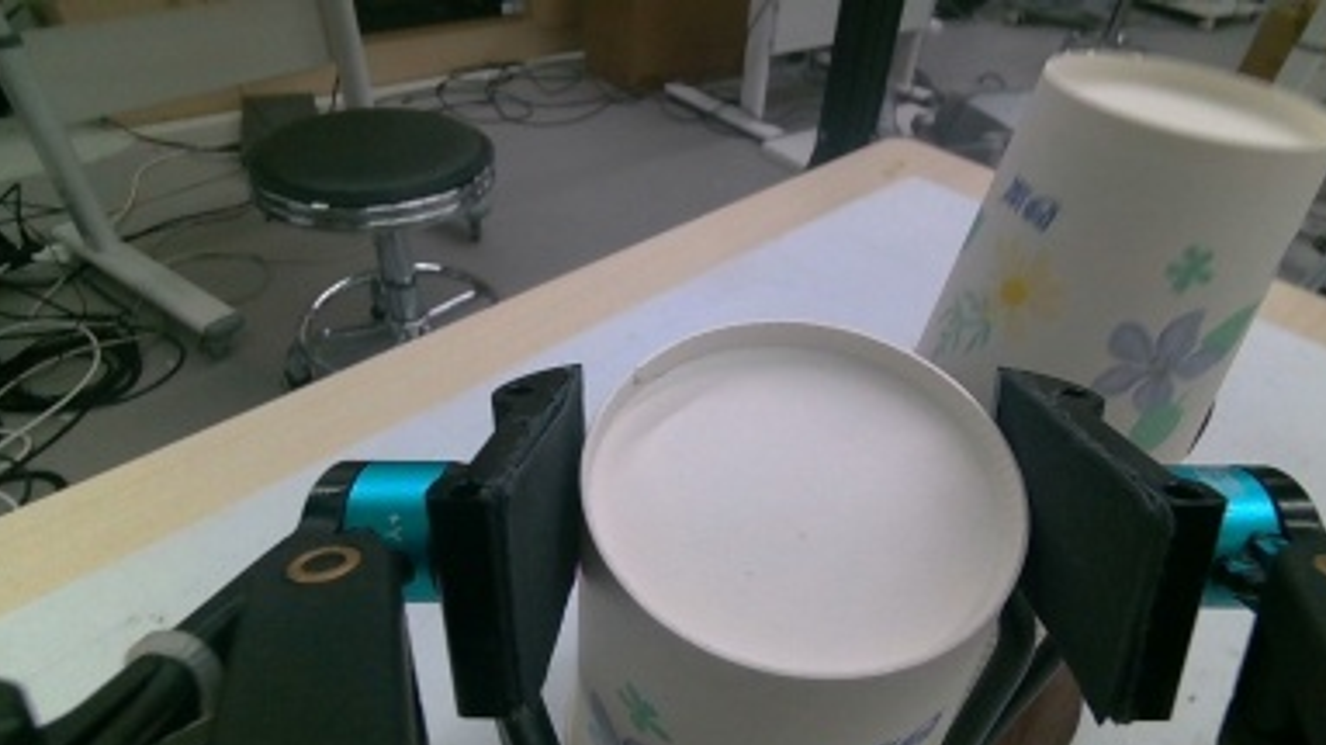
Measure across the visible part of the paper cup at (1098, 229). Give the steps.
Actual size ≈ 5.3 cm
Endpoints: (995, 178), (1253, 306)
Size in pixels = √((1253 - 995)² + (306 - 178)²) = 288 px
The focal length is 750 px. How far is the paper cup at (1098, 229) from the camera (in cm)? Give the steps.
Distance = focal length · actual size / size in pixels = 750 · 5.3 / 288 = 13.8 cm
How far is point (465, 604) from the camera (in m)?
0.07
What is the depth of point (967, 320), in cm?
16.4
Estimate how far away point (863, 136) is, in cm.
138.6
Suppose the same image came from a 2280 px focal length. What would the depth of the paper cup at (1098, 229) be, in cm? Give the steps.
Distance = focal length · actual size / size in pixels = 2280 · 5.3 / 288 = 42.0 cm
